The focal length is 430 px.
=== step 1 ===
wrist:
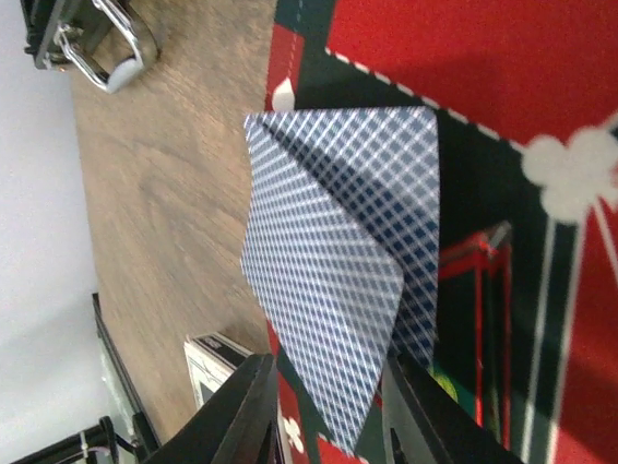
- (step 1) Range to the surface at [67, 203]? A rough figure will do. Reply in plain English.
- In camera coordinates, the surface at [67, 203] has a depth of 529 mm.
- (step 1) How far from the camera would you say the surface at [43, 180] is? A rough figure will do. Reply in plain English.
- From the lens, the surface at [43, 180] is about 499 mm away.
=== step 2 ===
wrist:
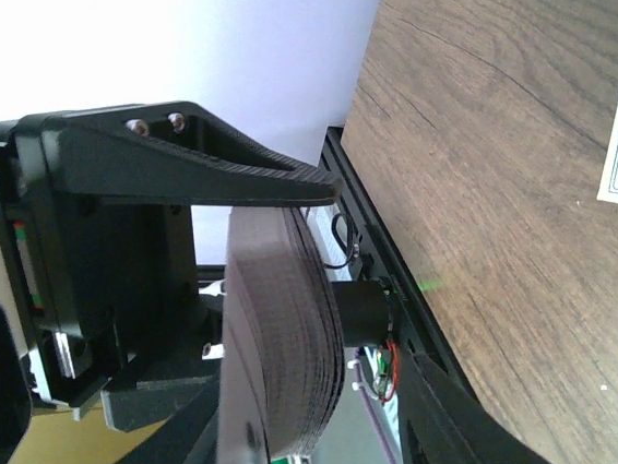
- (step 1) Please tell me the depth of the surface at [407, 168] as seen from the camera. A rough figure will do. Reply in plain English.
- The surface at [407, 168] lies at roughly 90 mm from the camera.
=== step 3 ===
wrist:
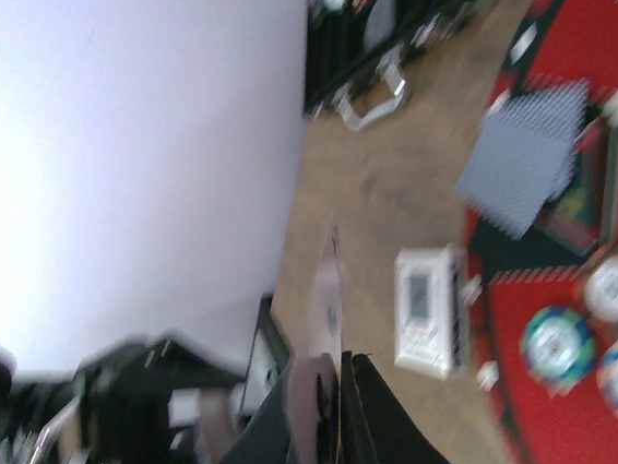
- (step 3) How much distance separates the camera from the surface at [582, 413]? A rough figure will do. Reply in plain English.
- The photo places the surface at [582, 413] at a depth of 229 mm.
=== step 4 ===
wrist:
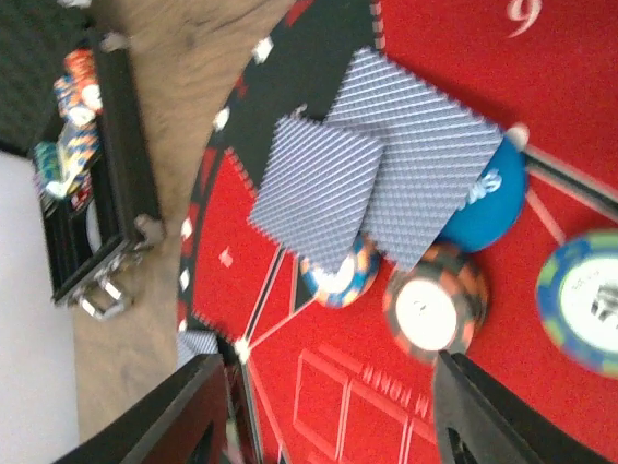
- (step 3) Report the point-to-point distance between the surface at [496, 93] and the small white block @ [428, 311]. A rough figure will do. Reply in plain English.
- Going straight from the surface at [496, 93] to the small white block @ [428, 311] covers 168 mm.
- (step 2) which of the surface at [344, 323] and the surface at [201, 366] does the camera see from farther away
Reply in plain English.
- Between the surface at [344, 323] and the surface at [201, 366], the more distant from the lens is the surface at [344, 323].
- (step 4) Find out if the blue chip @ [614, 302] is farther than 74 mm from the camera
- yes
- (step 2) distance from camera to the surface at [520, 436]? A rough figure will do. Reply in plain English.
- The distance from the camera to the surface at [520, 436] is 259 mm.
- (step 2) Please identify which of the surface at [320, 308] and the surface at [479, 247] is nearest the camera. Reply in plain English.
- Looking at the surface at [320, 308] and the surface at [479, 247], what sits nearer the lens is the surface at [320, 308].
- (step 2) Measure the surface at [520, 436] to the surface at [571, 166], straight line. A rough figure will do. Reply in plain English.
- In the real scene, the surface at [520, 436] and the surface at [571, 166] are separated by 166 mm, point to point.
